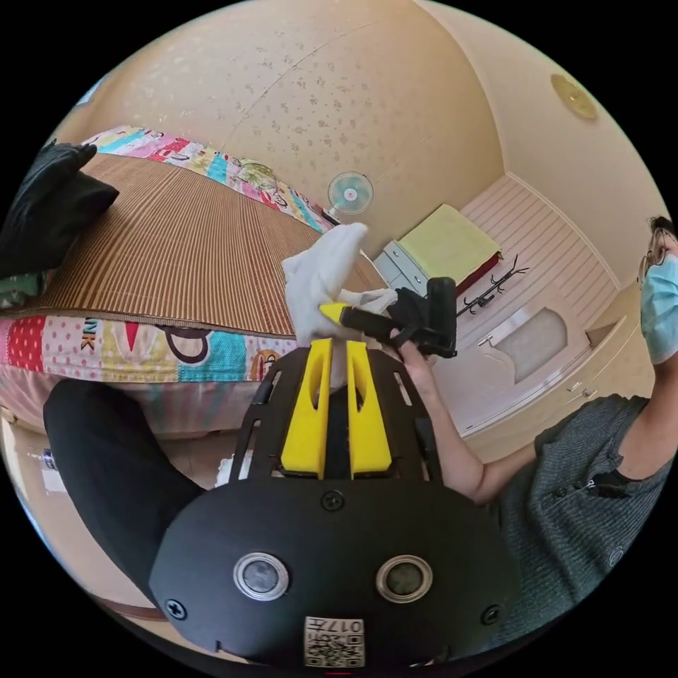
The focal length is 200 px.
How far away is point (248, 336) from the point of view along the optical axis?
1.167 ft

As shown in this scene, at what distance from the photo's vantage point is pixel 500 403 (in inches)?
76.36

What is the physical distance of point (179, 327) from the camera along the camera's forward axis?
261 mm

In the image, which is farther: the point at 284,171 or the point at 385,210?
the point at 385,210

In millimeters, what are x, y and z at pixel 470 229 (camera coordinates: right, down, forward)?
(1529, -1389, 1845)

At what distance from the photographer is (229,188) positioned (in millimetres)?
651

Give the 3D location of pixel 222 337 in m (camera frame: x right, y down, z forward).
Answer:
(-0.215, -0.017, 0.319)

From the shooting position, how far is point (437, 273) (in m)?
2.10

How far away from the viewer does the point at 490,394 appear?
6.637 ft

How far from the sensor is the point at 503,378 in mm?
1932

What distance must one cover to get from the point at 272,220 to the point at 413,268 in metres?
1.86

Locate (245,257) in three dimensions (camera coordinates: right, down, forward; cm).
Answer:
(-26.9, -24.6, 48.0)

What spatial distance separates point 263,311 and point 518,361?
2681 mm

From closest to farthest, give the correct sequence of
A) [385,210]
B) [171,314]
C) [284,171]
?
[171,314] → [284,171] → [385,210]

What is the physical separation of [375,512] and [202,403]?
0.37m

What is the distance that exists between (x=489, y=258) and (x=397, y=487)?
2.57 m

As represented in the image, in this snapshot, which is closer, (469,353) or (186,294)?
(186,294)

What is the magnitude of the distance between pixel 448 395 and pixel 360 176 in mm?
2582

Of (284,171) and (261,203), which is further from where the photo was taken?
(284,171)

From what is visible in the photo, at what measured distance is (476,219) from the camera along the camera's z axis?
2051mm

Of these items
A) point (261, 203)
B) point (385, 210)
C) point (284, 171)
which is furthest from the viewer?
point (385, 210)

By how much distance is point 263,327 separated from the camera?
390mm

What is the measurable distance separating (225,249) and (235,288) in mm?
153
